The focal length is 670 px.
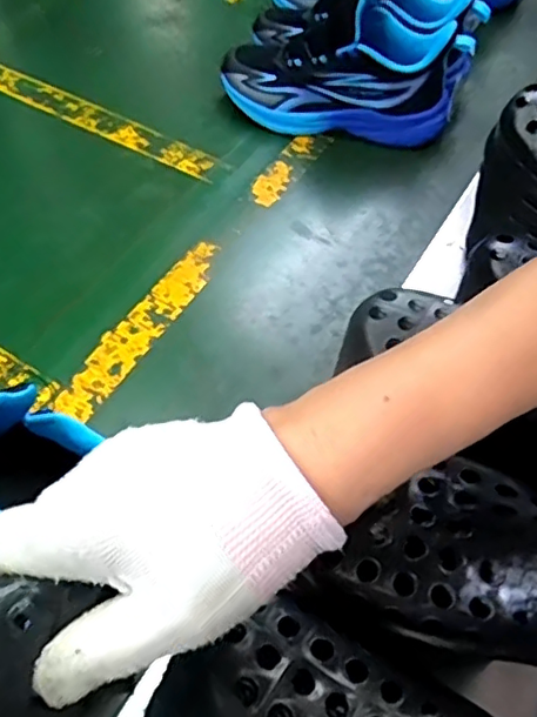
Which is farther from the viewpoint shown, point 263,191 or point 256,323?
point 263,191

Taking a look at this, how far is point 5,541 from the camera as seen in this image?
226 mm

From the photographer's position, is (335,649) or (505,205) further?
(505,205)

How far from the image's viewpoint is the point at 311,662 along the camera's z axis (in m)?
0.27

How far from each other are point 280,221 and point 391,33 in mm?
236

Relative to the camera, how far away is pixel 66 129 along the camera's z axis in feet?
2.42

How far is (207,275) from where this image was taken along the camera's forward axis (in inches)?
24.71

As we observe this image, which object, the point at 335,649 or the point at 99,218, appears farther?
the point at 99,218

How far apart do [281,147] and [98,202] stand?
217 mm

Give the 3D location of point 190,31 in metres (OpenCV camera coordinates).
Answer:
(-0.113, -0.478, 0.982)

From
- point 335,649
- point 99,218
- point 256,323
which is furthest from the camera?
point 99,218

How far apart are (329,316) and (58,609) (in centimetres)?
41.4

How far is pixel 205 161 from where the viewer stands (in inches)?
28.21

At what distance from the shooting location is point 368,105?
2.284 ft

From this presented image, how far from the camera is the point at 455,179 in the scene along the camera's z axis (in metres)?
0.71

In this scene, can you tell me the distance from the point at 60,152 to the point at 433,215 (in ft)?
1.30

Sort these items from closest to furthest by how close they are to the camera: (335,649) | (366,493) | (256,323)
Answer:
(366,493) < (335,649) < (256,323)

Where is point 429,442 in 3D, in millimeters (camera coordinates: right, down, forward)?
(54, 28, 225)

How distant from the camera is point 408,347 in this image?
24.5 centimetres

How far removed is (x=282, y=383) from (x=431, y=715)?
0.33 m

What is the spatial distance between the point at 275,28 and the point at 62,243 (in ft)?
1.22

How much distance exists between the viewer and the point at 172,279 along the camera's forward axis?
621 millimetres

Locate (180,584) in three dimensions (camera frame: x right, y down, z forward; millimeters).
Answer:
(-28, 72, 213)
